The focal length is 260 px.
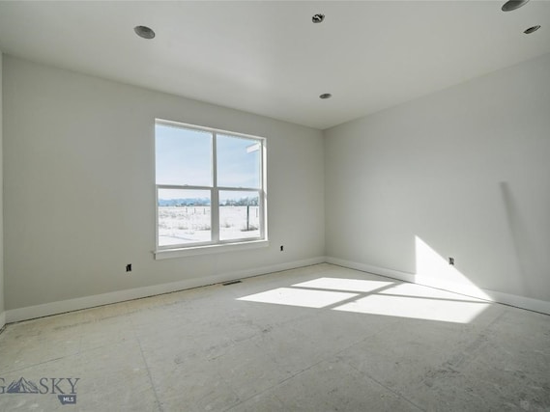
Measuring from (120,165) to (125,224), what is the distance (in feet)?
2.48

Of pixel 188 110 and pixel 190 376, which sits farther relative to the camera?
pixel 188 110

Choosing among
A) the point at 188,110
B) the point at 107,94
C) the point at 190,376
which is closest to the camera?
the point at 190,376

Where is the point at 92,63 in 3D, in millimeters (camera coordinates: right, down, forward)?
(-2031, -1588, 2836)

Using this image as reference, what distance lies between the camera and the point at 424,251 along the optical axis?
3.86m

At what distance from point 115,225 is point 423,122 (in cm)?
453

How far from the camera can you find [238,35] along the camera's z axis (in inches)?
96.4

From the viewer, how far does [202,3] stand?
2.07m

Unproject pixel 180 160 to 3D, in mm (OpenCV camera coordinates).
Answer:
(-1411, -675, 3813)

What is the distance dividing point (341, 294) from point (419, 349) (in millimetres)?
1361

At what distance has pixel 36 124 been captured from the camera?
2.78m

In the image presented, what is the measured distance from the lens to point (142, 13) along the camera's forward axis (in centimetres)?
215

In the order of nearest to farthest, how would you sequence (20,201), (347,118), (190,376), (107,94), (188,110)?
(190,376), (20,201), (107,94), (188,110), (347,118)

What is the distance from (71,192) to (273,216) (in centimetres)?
295

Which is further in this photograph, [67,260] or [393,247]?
[393,247]

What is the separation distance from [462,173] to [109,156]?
4.58 meters

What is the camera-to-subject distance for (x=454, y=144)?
140 inches

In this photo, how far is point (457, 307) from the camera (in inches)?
120

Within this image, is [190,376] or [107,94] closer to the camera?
[190,376]

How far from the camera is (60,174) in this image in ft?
9.53

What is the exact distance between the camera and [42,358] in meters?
2.03

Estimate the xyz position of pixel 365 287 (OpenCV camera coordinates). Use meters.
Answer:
(1.32, 1.19, 3.78)

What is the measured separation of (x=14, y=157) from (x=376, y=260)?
5087 mm
